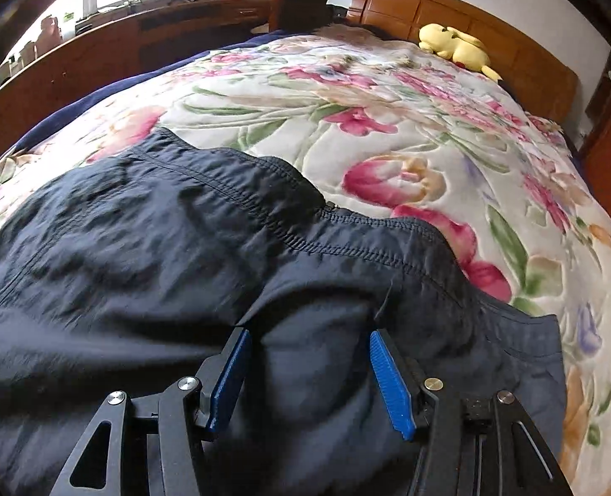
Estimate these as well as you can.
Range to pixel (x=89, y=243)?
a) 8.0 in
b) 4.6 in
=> b
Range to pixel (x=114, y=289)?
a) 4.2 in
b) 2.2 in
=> a
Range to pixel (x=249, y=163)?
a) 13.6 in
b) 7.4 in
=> b
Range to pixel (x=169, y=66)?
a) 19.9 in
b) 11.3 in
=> a
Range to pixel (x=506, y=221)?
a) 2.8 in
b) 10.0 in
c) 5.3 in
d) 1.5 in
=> b
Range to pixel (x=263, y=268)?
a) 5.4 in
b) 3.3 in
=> a
